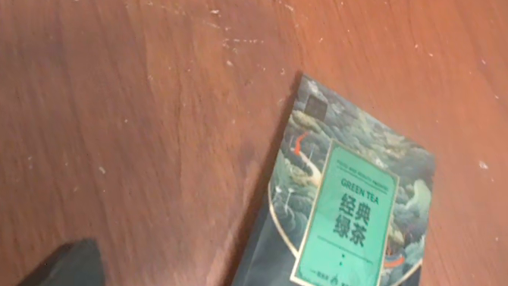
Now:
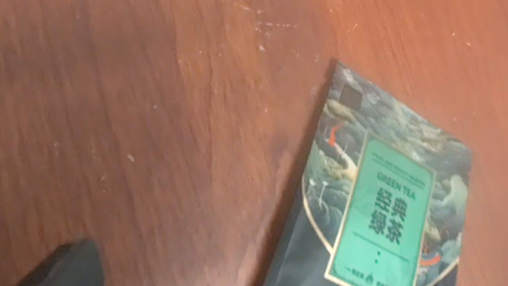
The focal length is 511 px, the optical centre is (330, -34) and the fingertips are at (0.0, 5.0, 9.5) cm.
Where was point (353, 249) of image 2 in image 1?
[318, 252]
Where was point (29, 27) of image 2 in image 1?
[5, 48]
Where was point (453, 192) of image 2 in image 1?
[417, 196]
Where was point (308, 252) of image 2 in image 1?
[274, 256]
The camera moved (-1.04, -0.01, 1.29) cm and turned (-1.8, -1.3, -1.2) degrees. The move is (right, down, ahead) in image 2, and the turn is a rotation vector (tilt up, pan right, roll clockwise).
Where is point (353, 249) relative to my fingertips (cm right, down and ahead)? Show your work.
Same point in image 1: (318, 252)
Lens distortion: small
Without the rotation = (318, 252) rotated by (1.8, 1.3, 1.2) degrees = (324, 231)
Disparity in x = 324 − 353 = -29 px
Pixels from centre = 324 − 330 = -6 px
Depth = (focal length × move right − pixels from centre × move ahead) / disparity = (511 × (-1.04) − (-6) × 1.29) / (-29) = (-531.44 − (-7.74)) / (-29) = -523.7 / (-29) = 18.1 cm
Right of the camera ≈ 0.8 cm
Down from the camera ≈ 9.4 cm
From the fingertips = (right, down, depth) − fingertips = (0.8, 9.4, 18.1) − (0.0, 5.0, 9.5) = (0.8, 4.4, 8.6) cm
Would closing now pinch that exact spot? no
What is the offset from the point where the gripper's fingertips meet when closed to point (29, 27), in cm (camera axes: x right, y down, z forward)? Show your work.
Same point in image 1: (5, 48)
Lens distortion: small
Without the rotation = (5, 48) rotated by (1.8, 1.3, 1.2) degrees = (21, 24)
Disparity in x = 21 − 29 = -8 px, too small to triangulate
Depth by eye ≈ 15.9 cm
Right of the camera = (x − centre x) × depth / focal length = (29 − 330) × 15.9 / 511 = -9.4 cm
Down from the camera = (y − centre y) × depth / focal length = (27 − (-34)) × 15.9 / 511 = 1.9 cm
From the fingertips = (right, down, depth) − fingertips = (-9.4, 1.9, 15.9) − (0.0, 5.0, 9.5) = (-9.4, -3.1, 6.4) cm
Would closing now pinch that exact spot? no
